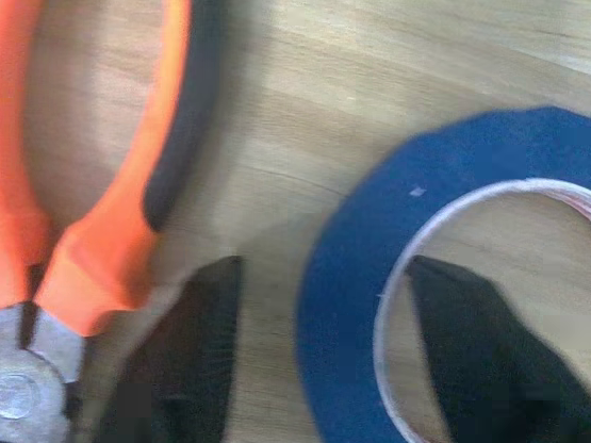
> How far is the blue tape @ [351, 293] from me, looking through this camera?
That's 0.098 m.
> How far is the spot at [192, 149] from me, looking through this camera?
That's 0.087 m.
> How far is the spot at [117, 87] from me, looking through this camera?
That's 0.091 m.
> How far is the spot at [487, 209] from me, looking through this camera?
That's 0.109 m.
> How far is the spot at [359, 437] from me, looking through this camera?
That's 0.098 m.
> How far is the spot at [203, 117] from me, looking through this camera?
That's 0.087 m.
